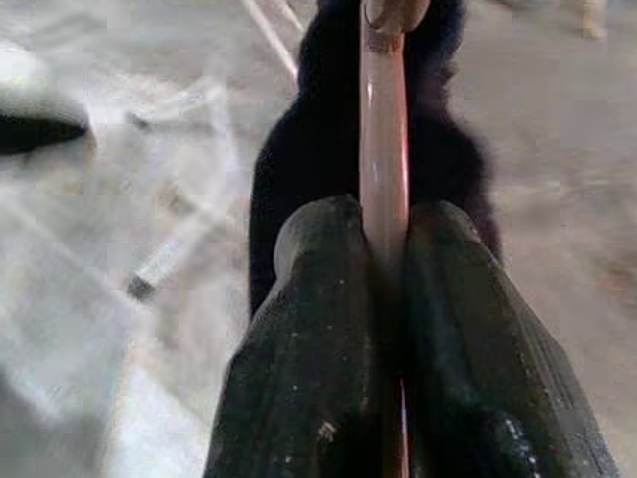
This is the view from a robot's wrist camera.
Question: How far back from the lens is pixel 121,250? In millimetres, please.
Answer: It's 1149 mm away.

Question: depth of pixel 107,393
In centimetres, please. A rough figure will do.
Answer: About 94 cm from the camera.

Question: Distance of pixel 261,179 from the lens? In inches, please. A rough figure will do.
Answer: I'd estimate 5 in.

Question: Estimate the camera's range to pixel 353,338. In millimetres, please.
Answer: About 64 mm from the camera.

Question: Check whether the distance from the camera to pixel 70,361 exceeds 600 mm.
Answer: Yes.

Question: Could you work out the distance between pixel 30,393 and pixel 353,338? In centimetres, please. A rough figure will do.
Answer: roughly 100 cm

